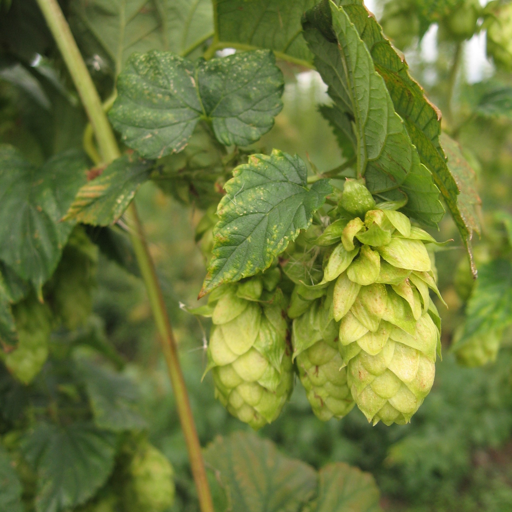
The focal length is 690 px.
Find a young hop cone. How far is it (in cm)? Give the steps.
Pixel: (383, 306)
Edges: (360, 183), (397, 421)
Size in the image = √((397 − 360)² + (421 − 183)²) = 241 px
Real size ≈ 5.8 cm
Distance = focal length × real size ÷ size in the image = 690 × 5.8 ÷ 241 = 16.6 cm
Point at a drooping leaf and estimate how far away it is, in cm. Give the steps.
Pixel: (195, 97)
Edges: (110, 110), (282, 88)
Size in the image = √((282 − 110)² + (110 − 88)²) = 173 px
Real size ≈ 4.9 cm
Distance = focal length × real size ÷ size in the image = 690 × 4.9 ÷ 173 = 19.5 cm
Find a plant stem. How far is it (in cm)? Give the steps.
Pixel: (453, 81)
Edges: (449, 124), (459, 42)
Size in the image = √((459 − 449)² + (124 − 42)²) = 83 px
Real size ≈ 3.6 cm
Distance = focal length × real size ÷ size in the image = 690 × 3.6 ÷ 83 = 29.9 cm
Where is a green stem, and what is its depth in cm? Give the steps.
Pixel: (250, 47)
Edges: (209, 46), (314, 67)
Size in the image = √((314 − 209)² + (67 − 46)²) = 107 px
Real size ≈ 3.4 cm
Distance = focal length × real size ÷ size in the image = 690 × 3.4 ÷ 107 = 21.9 cm
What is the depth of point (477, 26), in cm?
28.4
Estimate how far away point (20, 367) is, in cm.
23.6
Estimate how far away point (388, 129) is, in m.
0.164
